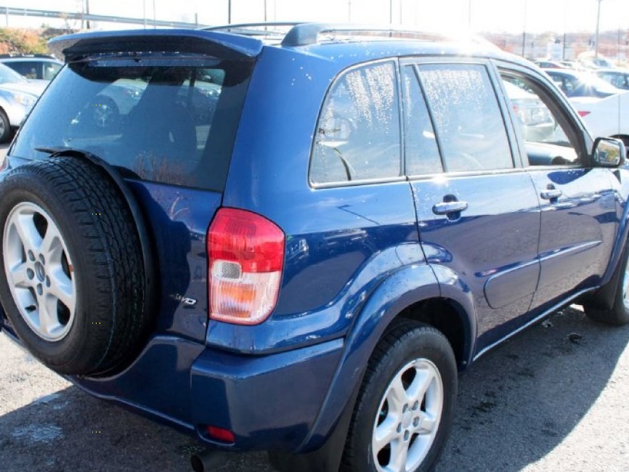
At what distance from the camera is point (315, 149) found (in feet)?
8.22

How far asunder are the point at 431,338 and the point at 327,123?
0.96 meters

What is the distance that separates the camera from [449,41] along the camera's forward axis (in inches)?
133

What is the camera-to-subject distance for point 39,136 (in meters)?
3.16

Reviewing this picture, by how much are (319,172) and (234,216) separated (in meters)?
0.38

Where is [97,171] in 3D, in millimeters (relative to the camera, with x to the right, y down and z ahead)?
(-774, -232, 2533)

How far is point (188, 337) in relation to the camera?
2422 millimetres

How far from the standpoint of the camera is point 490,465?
317cm

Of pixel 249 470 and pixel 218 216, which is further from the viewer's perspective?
pixel 249 470

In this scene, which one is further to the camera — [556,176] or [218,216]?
[556,176]

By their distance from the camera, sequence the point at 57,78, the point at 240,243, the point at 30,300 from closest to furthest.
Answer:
the point at 240,243
the point at 30,300
the point at 57,78

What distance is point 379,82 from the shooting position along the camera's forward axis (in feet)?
9.29

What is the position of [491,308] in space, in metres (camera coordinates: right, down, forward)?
(0.84, 0.35, 3.35)

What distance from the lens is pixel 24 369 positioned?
12.9 feet

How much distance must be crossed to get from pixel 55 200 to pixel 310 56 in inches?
40.5

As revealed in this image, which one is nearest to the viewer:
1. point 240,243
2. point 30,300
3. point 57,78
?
point 240,243

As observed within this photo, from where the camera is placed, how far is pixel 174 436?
3.32 meters

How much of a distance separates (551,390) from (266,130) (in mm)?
2468

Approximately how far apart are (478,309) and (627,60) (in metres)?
81.0

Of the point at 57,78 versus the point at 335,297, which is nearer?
the point at 335,297

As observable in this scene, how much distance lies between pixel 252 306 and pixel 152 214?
0.52 metres

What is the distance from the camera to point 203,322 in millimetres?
2386

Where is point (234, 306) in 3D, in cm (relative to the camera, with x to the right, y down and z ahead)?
(-26, 23, 232)
